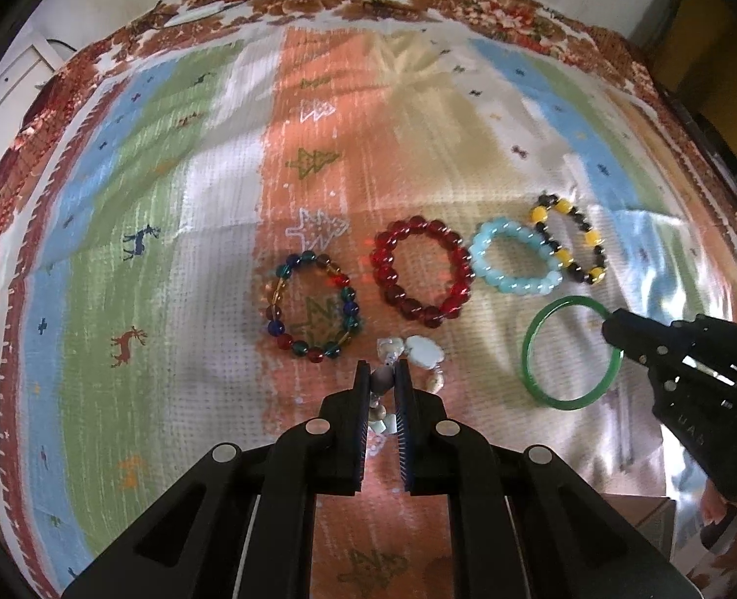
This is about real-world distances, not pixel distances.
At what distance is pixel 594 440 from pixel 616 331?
8.3 centimetres

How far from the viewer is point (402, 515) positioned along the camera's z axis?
0.441 ft

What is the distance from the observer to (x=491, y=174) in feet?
0.73

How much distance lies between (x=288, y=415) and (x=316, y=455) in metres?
0.09

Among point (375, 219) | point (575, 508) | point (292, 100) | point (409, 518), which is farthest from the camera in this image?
point (292, 100)

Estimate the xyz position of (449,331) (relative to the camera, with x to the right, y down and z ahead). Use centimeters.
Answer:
(4.9, 1.9, 17.6)

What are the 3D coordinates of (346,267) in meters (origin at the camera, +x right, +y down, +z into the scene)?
(-0.014, -0.020, 0.188)

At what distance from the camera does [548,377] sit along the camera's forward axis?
16.8cm

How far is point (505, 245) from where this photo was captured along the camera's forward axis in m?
0.20

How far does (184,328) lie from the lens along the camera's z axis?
0.16m

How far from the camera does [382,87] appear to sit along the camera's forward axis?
0.27m

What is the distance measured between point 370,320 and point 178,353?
121 millimetres

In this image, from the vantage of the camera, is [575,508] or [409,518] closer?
[575,508]

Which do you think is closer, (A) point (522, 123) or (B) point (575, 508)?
(B) point (575, 508)

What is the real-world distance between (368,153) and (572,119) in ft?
1.06

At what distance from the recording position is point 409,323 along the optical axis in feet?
0.58

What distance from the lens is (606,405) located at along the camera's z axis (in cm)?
16.1

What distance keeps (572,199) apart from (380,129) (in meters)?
0.19

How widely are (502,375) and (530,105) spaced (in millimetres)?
334

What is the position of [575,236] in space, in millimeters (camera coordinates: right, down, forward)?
(177, -54, 210)

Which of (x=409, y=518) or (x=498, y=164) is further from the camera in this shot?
(x=498, y=164)

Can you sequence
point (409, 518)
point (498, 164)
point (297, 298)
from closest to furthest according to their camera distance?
point (409, 518)
point (297, 298)
point (498, 164)

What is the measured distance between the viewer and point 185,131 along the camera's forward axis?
0.754 feet
